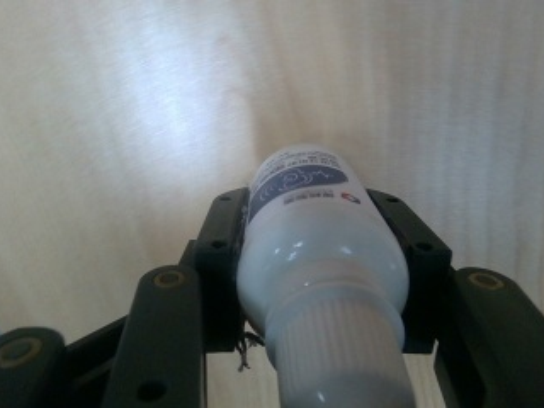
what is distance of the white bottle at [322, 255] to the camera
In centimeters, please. Around 6.8 centimeters.
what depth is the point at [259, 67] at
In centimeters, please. 11.6 centimeters from the camera.
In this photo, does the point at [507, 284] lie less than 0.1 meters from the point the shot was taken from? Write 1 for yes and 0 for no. 1
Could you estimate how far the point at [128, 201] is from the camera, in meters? About 0.135 meters from the camera.
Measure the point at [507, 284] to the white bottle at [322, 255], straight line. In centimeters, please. 3.6 centimeters
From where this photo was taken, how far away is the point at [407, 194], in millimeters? Estimated at 132 millimeters.
